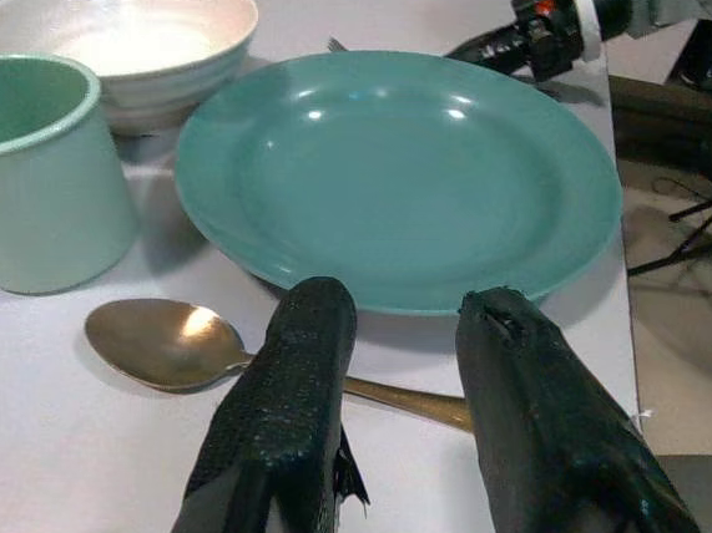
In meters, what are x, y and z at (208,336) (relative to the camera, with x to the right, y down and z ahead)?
(-0.064, 0.031, 0.219)

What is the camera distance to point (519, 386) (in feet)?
0.224

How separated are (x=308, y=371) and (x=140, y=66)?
1.187 feet

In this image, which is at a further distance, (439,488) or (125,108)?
(125,108)

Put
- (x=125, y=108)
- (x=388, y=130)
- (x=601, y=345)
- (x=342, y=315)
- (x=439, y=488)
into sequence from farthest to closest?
1. (x=388, y=130)
2. (x=125, y=108)
3. (x=601, y=345)
4. (x=439, y=488)
5. (x=342, y=315)

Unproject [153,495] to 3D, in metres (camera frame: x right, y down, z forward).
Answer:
(-0.072, 0.081, 0.180)

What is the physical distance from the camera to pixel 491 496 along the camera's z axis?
0.083 m

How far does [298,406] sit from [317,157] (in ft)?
0.848

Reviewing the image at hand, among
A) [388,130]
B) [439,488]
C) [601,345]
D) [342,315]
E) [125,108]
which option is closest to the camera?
[342,315]

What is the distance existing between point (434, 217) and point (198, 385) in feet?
0.483

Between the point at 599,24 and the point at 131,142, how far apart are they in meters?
0.317

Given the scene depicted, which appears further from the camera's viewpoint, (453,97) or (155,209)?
(453,97)

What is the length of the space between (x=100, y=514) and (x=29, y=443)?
1.68 inches

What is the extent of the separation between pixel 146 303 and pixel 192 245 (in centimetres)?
4.6

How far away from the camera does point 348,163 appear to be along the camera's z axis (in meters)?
0.305

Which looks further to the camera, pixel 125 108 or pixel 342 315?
pixel 125 108

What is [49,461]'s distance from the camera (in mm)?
187

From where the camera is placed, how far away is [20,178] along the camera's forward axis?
195 mm

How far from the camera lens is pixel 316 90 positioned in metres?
0.336

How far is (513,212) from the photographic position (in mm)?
278

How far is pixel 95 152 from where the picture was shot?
0.709ft

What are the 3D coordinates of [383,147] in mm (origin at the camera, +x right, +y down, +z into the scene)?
(17, -74, 316)

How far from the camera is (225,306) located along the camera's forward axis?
0.239 m
